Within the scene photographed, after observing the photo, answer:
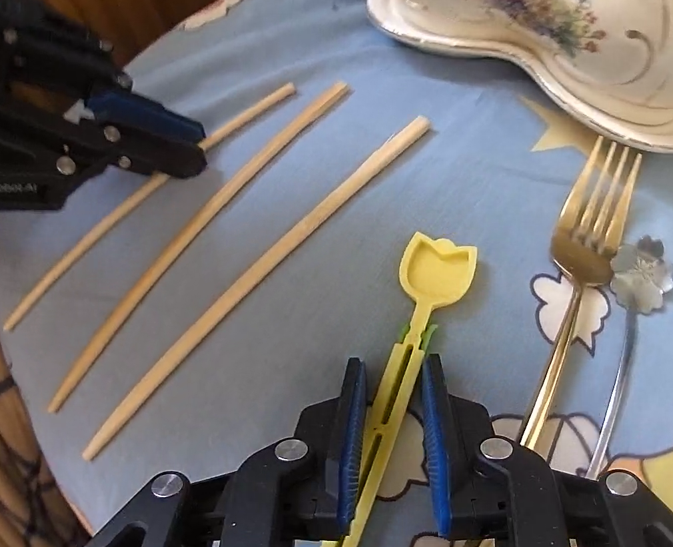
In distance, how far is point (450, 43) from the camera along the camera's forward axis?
159 millimetres

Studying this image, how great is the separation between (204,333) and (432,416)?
0.085 m

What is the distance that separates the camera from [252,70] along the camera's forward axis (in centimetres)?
19.5

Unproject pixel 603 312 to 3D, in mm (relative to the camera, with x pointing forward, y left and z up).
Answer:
(121, -93, -14)

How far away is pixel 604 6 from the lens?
0.091 metres

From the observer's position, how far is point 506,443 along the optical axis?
73mm

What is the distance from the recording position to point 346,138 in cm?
16.8

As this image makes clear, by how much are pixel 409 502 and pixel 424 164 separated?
0.123 metres

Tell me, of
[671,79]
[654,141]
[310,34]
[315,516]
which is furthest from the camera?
[310,34]

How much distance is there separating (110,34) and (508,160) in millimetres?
429

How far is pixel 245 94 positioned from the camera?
188mm

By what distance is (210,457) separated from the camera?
123 millimetres

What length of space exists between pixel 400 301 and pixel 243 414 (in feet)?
0.212

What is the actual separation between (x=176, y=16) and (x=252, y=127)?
35.0cm

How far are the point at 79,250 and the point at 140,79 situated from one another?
0.382ft

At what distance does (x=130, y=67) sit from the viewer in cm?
22.8

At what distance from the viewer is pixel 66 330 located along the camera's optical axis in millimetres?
153

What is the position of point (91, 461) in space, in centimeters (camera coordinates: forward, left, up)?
(12.7, 9.8, -7.1)

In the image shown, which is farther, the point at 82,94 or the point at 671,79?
the point at 82,94

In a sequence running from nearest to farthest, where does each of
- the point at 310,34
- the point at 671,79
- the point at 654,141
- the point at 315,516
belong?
the point at 315,516, the point at 671,79, the point at 654,141, the point at 310,34

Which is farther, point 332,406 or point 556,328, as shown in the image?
point 556,328

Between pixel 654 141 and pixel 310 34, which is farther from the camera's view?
pixel 310 34

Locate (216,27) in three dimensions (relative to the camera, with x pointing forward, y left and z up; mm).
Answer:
(226, 84, 158)
